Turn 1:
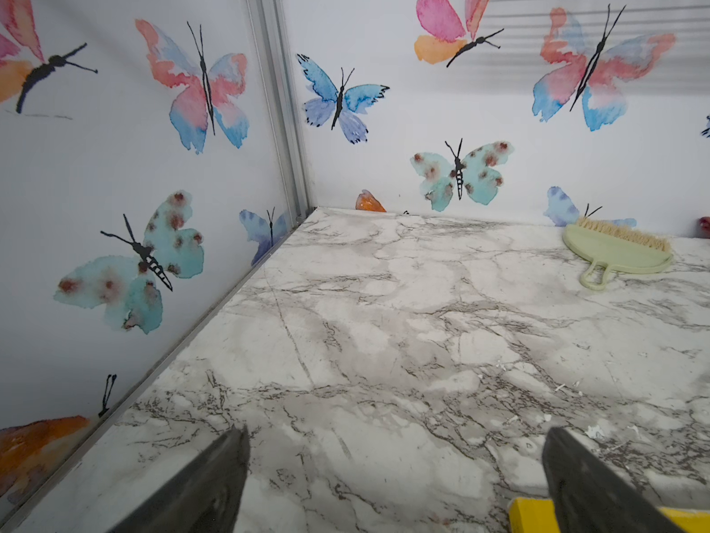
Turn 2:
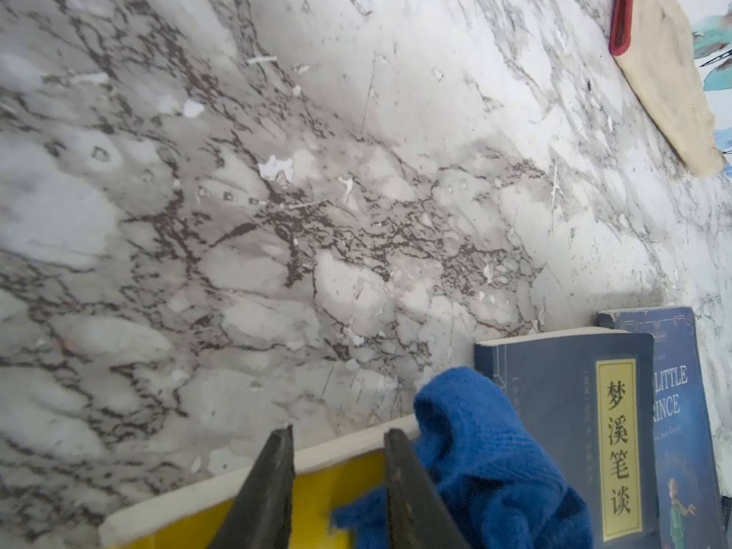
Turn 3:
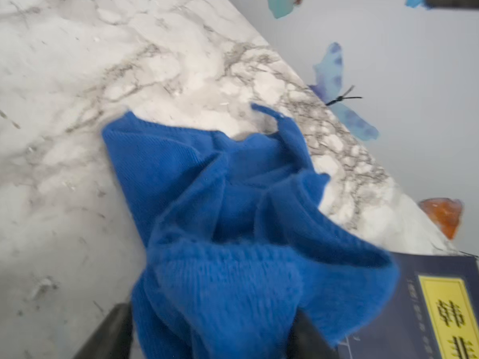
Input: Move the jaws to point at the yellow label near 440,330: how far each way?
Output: It needs 17.3 cm to the right and 10.1 cm down.
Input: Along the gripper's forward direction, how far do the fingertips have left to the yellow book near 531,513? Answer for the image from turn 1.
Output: Estimated 2.7 cm.
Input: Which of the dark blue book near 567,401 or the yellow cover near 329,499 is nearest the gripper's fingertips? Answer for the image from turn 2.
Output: The yellow cover is the nearer one.
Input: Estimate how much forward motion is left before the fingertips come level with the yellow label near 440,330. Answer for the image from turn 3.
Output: 5.9 cm ahead.
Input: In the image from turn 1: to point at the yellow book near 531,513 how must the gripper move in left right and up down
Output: 7.8 cm to the right and 9.8 cm down.
